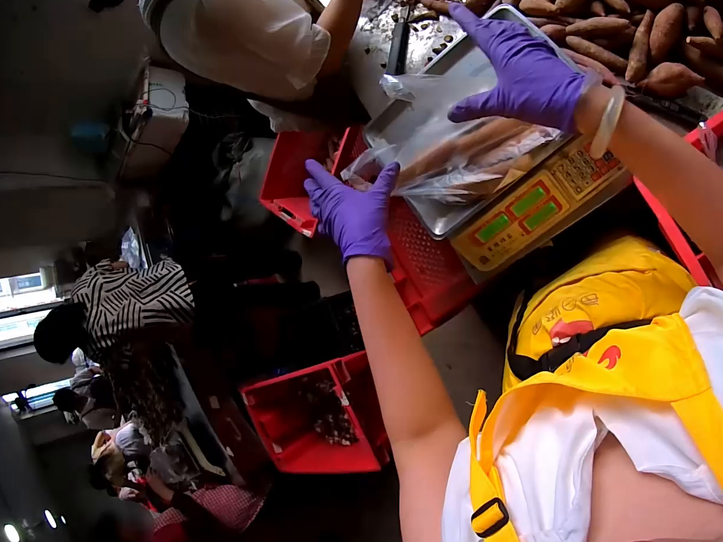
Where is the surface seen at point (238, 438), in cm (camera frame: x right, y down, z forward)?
(-61.2, 77.2, 149.6)

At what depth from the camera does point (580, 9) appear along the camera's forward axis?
411mm

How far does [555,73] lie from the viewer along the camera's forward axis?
0.23m

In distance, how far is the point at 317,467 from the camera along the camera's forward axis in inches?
64.79

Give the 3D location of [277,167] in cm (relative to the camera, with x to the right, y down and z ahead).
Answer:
(-43.6, -50.2, 171.4)

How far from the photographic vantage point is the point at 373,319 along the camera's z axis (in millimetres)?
397

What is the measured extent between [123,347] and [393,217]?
1.12 meters

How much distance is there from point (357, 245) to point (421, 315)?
0.57 meters

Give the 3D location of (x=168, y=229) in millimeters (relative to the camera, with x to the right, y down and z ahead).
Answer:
(-1089, -214, 1781)

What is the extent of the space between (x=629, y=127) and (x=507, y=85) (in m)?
0.11

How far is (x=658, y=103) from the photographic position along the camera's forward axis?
0.39 m

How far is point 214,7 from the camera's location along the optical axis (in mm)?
416

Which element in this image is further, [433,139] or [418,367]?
[433,139]

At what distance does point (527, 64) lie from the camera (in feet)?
0.79

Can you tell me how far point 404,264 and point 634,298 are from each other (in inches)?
27.96

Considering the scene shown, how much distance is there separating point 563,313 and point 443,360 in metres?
1.37

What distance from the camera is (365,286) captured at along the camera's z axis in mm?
405

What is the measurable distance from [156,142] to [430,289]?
1614mm

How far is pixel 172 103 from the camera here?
5.089 ft
